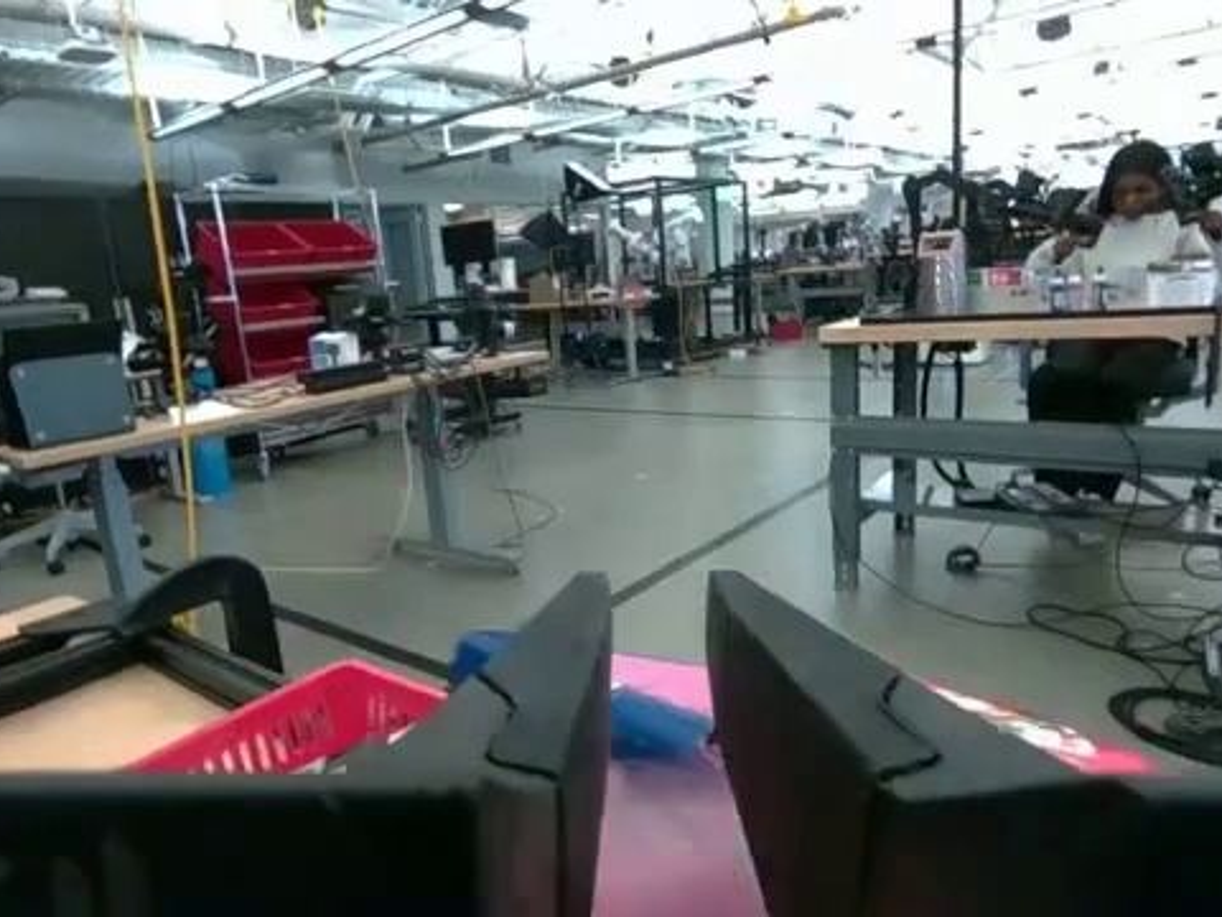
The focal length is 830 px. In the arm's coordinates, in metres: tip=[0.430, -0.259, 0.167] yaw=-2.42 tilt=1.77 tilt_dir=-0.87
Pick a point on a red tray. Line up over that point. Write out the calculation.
Red tray: at (347, 704)
Going straight down, the gripper lands at: (680, 893)
Error right in the picture ≈ -0.117 m
Error up in the picture ≈ 0.219 m
Picture right, in the arm's axes = (cos(yaw), sin(yaw)) = (cos(-2.42), sin(-2.42)) = (-0.751, -0.661)
Picture up, in the arm's axes = (-sin(yaw), cos(yaw)) = (0.661, -0.751)
Move = error right × picture right + error up × picture up = -0.117 × (-0.751, -0.661) + 0.219 × (0.661, -0.751) = (0.233, -0.087) m
New position = tip + move = (0.430, -0.259) + (0.233, -0.087) = (0.663, -0.346) m
Length of the move = √(0.233² + (-0.087)²) = 0.249 m
Already lined up (within 0.02 m)? 0.249 ≥ 0.02, so no
